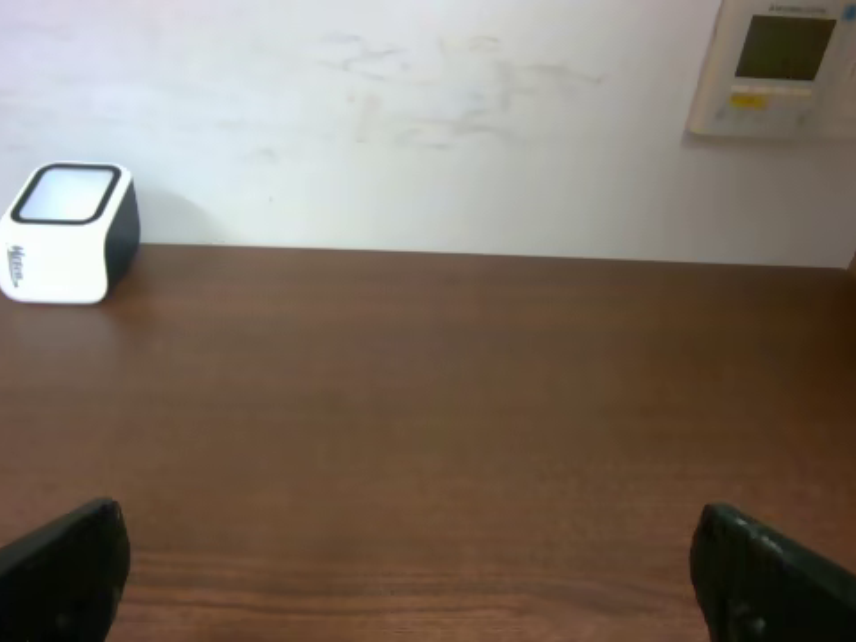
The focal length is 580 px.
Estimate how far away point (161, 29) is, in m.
0.52
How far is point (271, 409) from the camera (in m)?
0.39
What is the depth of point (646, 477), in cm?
35.2
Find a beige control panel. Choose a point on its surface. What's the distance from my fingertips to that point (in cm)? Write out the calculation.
Where the fingertips would meet: at (405, 531), depth ≈ 9.5 cm
Beige control panel: at (785, 65), depth ≈ 55.9 cm
Forward = object depth − fingertip depth = 55.9 − 9.5 = 46.4 cm
Right of the fingertips ≈ 37.0 cm
Down from the fingertips ≈ -28.3 cm
Straight-line distance = √(forward² + right² + down²) = √(46.4² + 37.0² + (-28.3)²) = 65.7 cm
